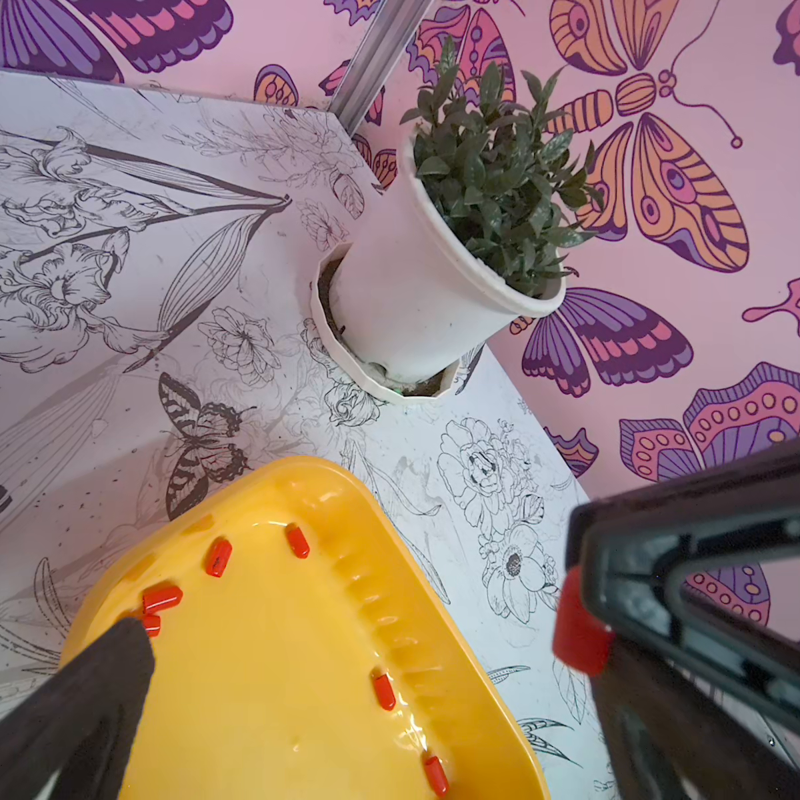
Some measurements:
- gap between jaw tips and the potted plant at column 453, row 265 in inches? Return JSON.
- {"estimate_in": 9.7}
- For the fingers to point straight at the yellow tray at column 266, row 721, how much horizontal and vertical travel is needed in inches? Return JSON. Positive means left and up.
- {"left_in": 2.2, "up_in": -6.6}
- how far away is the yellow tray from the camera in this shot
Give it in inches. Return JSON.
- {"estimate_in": 9.4}
